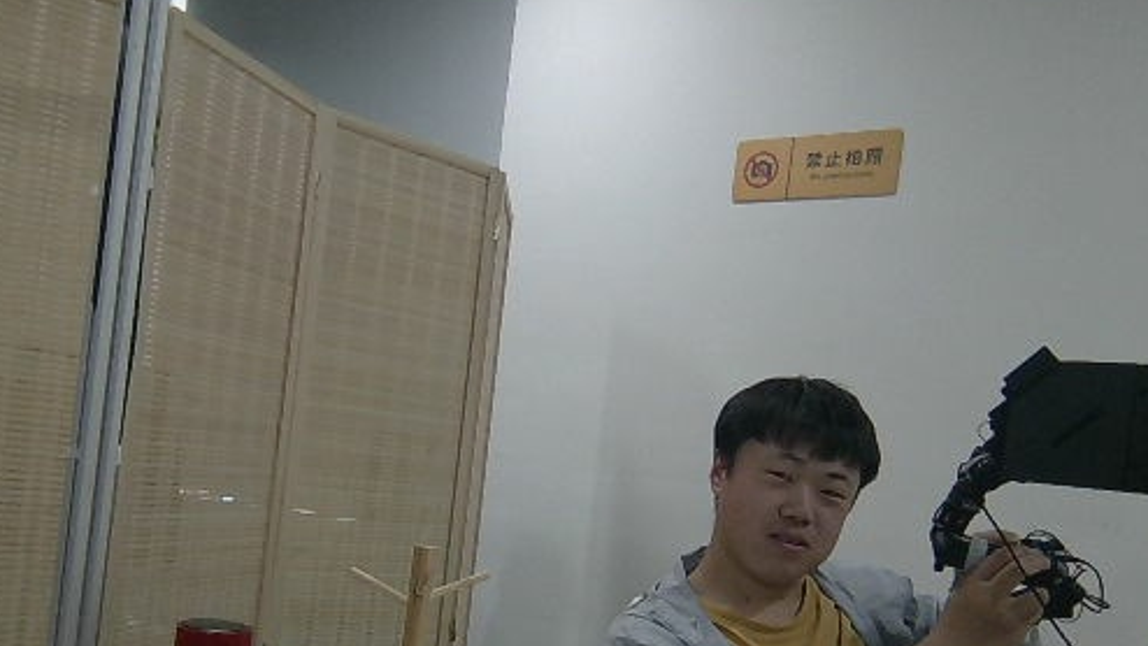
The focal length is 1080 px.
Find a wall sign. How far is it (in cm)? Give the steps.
Position in the image: (816, 166)
Opposite edges: (735, 173), (900, 161)
Span in pixels = √((900 − 735)² + (173 − 161)²) = 165 px
True span ≈ 38.5 cm
Depth = focal length × true span / span in pixels = 1080 × 38.5 / 165 = 252.0 cm
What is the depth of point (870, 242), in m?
2.442
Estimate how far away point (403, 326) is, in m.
1.952
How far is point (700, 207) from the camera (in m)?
2.688
